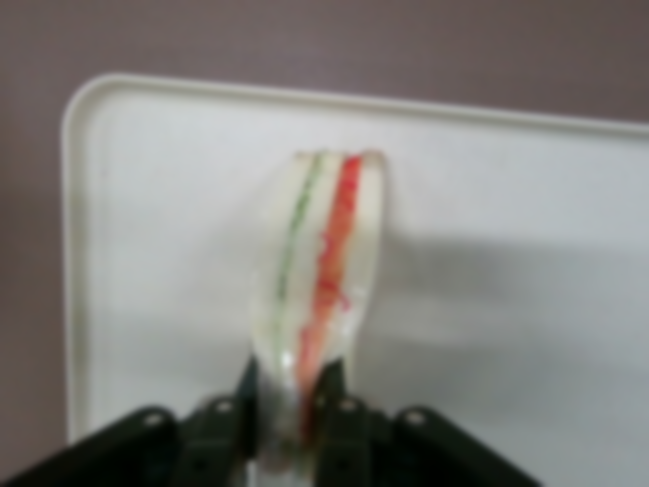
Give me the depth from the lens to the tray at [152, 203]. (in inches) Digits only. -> 8.7
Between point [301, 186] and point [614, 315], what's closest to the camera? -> point [301, 186]
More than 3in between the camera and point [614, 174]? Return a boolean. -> True
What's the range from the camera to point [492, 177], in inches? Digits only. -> 7.9
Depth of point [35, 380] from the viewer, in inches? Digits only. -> 10.0
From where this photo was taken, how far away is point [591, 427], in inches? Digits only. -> 8.6
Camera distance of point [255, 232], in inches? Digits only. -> 8.6
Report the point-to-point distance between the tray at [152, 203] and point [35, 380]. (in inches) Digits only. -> 5.8
